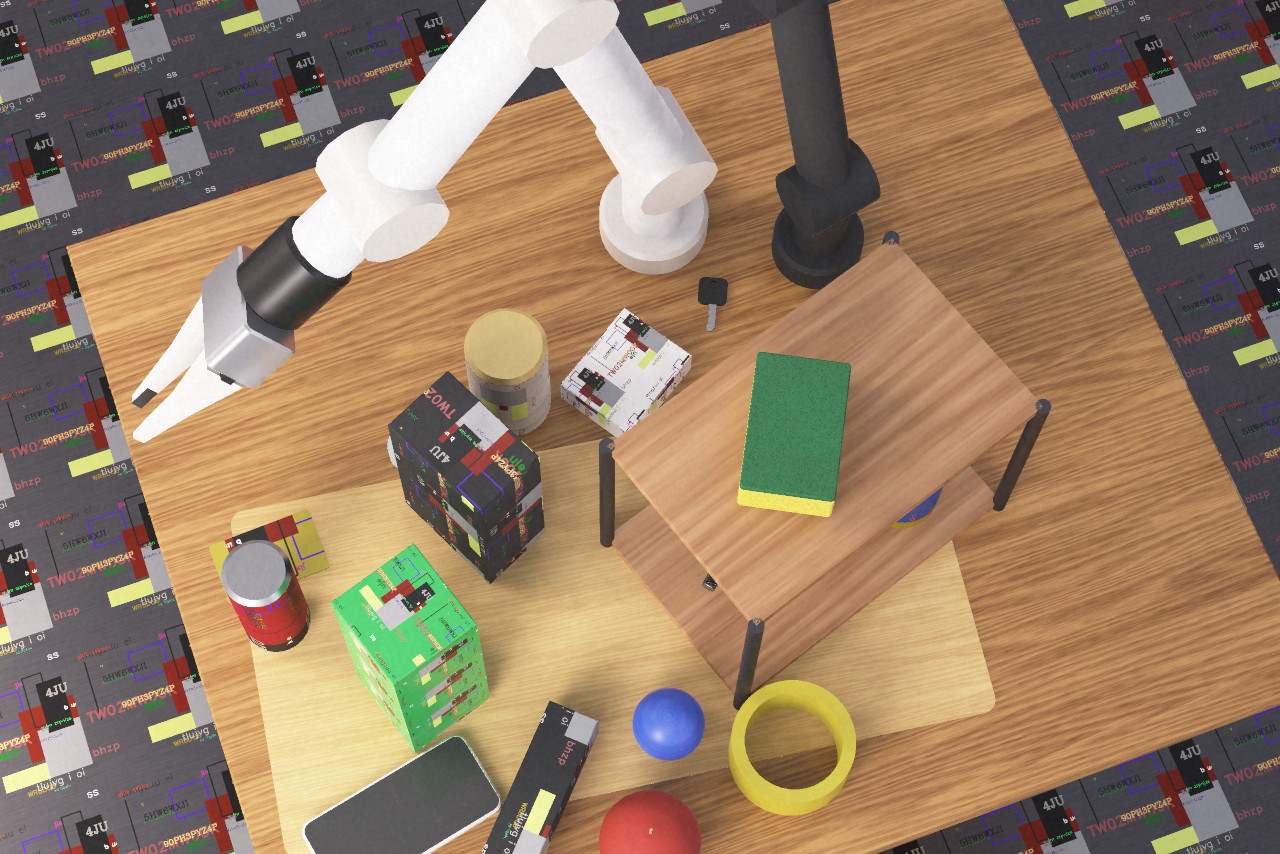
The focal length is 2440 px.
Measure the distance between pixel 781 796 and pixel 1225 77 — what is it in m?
1.450

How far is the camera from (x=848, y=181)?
1941 mm

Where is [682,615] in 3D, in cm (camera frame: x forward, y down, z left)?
(195.1, 15.1, -3.4)

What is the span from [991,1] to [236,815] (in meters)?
1.191

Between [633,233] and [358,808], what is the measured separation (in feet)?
1.731

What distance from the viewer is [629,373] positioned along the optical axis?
6.572 ft

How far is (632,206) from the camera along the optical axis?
2.004m

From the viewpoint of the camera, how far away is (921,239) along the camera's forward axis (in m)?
2.084

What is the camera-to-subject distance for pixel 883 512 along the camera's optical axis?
69.32 inches

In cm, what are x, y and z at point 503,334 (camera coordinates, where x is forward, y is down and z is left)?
(191.6, -7.3, 10.7)

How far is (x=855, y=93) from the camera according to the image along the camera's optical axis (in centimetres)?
213.3

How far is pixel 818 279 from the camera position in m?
2.043

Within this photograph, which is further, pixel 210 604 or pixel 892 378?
pixel 210 604

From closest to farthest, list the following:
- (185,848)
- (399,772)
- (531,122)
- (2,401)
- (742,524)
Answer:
(742,524) → (399,772) → (531,122) → (185,848) → (2,401)

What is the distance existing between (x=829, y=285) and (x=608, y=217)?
0.290 metres

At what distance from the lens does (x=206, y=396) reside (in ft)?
6.023

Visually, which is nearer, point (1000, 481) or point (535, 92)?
point (1000, 481)
